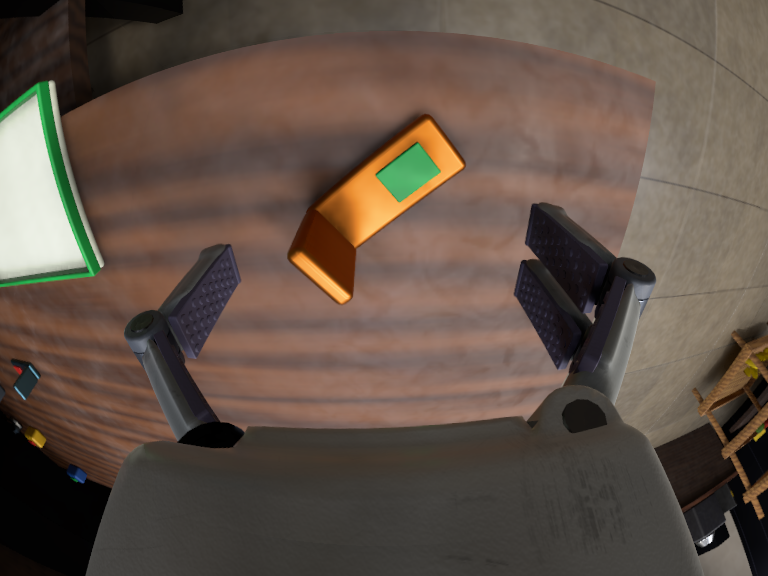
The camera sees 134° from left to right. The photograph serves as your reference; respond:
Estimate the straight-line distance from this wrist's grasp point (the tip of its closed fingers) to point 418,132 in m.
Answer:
0.081

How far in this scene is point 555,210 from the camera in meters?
0.108

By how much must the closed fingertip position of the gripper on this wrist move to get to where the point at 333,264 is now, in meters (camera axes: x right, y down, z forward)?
(-0.023, 0.002, 0.033)

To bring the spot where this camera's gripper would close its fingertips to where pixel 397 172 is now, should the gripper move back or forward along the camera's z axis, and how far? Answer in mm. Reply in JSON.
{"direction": "forward", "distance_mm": 43}

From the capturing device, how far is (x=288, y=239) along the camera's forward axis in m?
0.210

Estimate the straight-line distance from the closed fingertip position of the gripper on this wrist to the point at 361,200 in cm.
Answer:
6.8

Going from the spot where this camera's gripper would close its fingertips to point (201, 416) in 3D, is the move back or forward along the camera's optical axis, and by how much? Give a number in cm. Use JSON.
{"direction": "back", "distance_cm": 7.1}

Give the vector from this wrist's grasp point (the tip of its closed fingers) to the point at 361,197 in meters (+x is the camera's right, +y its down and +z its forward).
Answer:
(-0.011, -0.039, 0.055)

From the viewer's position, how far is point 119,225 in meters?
0.193

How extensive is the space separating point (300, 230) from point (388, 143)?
0.068m

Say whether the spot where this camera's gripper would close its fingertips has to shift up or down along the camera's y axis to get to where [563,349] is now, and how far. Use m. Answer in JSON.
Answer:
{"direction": "down", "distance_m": 0.034}

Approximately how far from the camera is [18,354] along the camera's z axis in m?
0.286

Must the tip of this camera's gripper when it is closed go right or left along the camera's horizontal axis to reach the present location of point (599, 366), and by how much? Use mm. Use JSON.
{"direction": "right", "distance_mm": 43}

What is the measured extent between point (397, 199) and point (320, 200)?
0.148 ft

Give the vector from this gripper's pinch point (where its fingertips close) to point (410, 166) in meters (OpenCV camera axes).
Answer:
(0.016, -0.053, 0.041)

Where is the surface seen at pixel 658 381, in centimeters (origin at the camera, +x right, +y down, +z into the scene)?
(202.5, 69.0, 175.9)

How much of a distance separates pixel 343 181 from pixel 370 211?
0.024 m

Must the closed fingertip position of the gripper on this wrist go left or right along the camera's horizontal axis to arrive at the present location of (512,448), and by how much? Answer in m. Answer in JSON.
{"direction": "right", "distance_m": 0.019}

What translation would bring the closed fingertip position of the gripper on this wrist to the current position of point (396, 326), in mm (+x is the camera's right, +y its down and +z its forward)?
(12, 44, 127)

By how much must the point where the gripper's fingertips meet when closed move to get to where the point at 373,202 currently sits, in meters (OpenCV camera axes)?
(-0.004, -0.036, 0.057)
